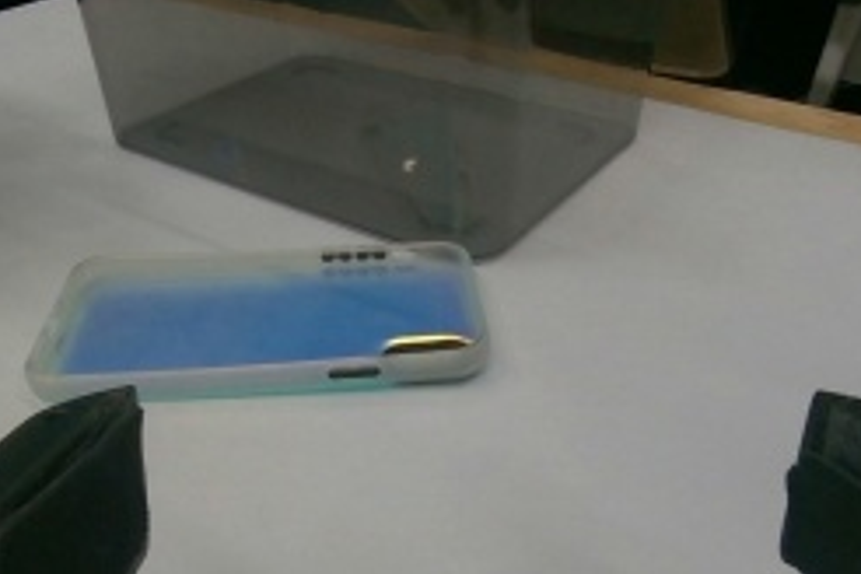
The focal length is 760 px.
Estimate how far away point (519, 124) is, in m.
0.266
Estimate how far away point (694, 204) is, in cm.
32.7
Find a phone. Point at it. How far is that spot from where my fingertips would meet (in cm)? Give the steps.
Where the fingertips would meet: at (447, 431), depth ≈ 11.2 cm
Phone: at (320, 320), depth ≈ 26.7 cm
Ahead = object depth - fingertip depth = 26.7 - 11.2 = 15.5 cm
Right of the fingertips ≈ -3.2 cm
Down from the fingertips ≈ -3.0 cm
Distance = √(ahead² + right² + down²) = √(15.5² + (-3.2)² + (-3.0)²) = 16.1 cm
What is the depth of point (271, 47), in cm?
28.6
